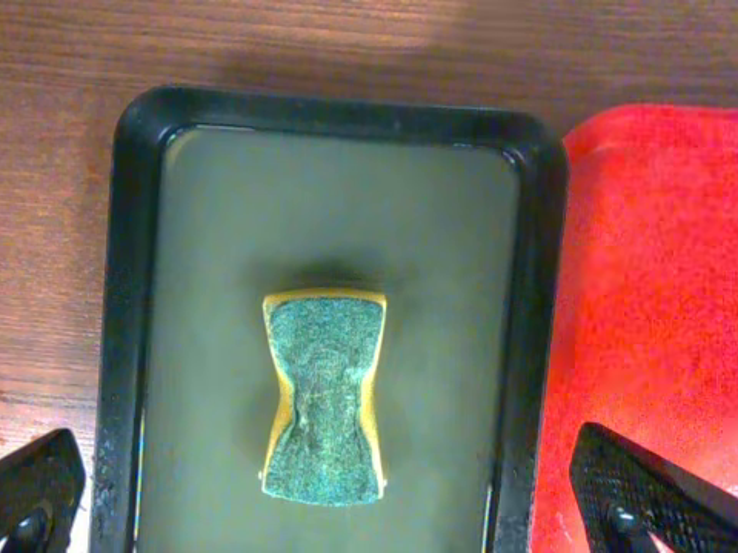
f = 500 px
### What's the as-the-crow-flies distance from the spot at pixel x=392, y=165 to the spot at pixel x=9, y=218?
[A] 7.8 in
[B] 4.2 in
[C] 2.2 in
[A] 7.8 in

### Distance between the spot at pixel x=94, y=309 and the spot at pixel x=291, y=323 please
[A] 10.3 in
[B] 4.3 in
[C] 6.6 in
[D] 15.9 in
[B] 4.3 in

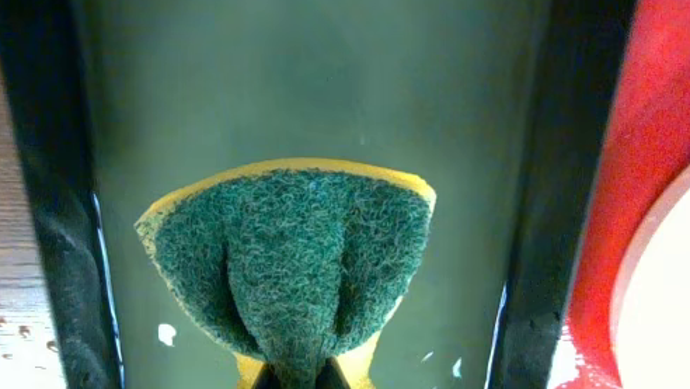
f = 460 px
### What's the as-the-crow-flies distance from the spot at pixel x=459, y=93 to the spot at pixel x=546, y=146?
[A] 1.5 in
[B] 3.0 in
[A] 1.5 in

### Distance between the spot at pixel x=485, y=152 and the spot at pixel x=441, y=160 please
0.7 in

